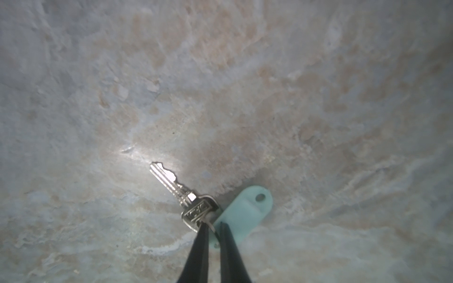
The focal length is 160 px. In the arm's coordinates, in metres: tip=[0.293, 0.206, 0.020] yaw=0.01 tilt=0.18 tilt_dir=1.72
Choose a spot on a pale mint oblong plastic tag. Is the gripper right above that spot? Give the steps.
Pale mint oblong plastic tag: at (250, 206)
Going straight down, the gripper lands at: (218, 220)
Offset right in the picture ≈ 0.019 m
Offset up in the picture ≈ 0.014 m
Picture right, in the arm's axes = (cos(yaw), sin(yaw)) = (cos(0.01), sin(0.01)) = (1.000, 0.010)
Picture up, in the arm's axes = (-sin(yaw), cos(yaw)) = (-0.010, 1.000)
Move = offset right × picture right + offset up × picture up = 0.019 × (1.000, 0.010) + 0.014 × (-0.010, 1.000) = (0.019, 0.014) m
New position = tip + move = (0.293, 0.206) + (0.019, 0.014) = (0.312, 0.220) m
Length of the move = √(0.019² + 0.014²) = 0.024 m
Lined up (within 0.02 m)? 0.024 ≥ 0.02, so no
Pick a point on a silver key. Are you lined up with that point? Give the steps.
Silver key: at (197, 204)
Going straight down, the gripper lands at: (218, 220)
Offset right in the picture ≈ -0.014 m
Offset up in the picture ≈ 0.012 m
Picture right, in the arm's axes = (cos(yaw), sin(yaw)) = (cos(0.01), sin(0.01)) = (1.000, 0.010)
Picture up, in the arm's axes = (-sin(yaw), cos(yaw)) = (-0.010, 1.000)
Move = offset right × picture right + offset up × picture up = -0.014 × (1.000, 0.010) + 0.012 × (-0.010, 1.000) = (-0.014, 0.012) m
New position = tip + move = (0.293, 0.206) + (-0.014, 0.012) = (0.279, 0.218) m
Length of the move = √((-0.014)² + 0.012²) = 0.018 m
Lined up (within 0.02 m)? 0.018 < 0.02, so yes
